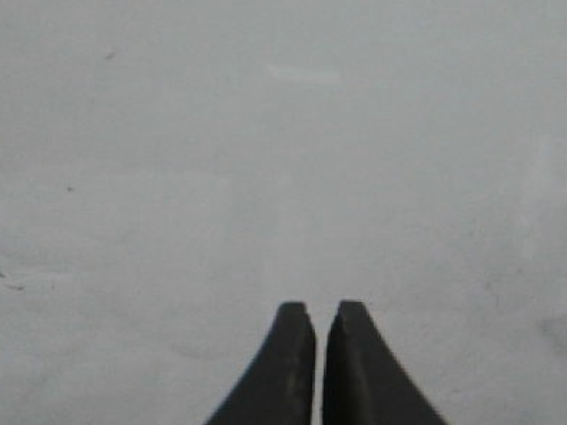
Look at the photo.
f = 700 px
what depth is pixel (66,152) at
Reply in plain English.
Pixel (66,152) has a depth from the camera of 7.1 inches.
Tell me which of pixel (477,158) and pixel (509,367) sits nearer to the lens. Reply in plain English.
Comparing how far pixel (477,158) and pixel (509,367) are from the camera, the nearer is pixel (477,158).
Along the viewing direction, how far away is pixel (287,284)? Reply in plain English.
The distance from the camera to pixel (287,284) is 8.7 inches.
How far back from the lens is pixel (72,391)? Reply in plain English.
The camera is separated from pixel (72,391) by 8.0 inches.
the depth at pixel (40,339)? Reply in plain English.
Seen from the camera, pixel (40,339) lies at a depth of 7.7 inches.
How far is pixel (269,115) from where the picture was taken? Reply in plain English.
From the viewpoint of this photo, pixel (269,115) is 7.8 inches away.
How far would I have to move to get from pixel (509,367) to pixel (66,152) in a straight line? Reply in plain English.
The vector from pixel (509,367) to pixel (66,152) has a length of 7.4 inches.
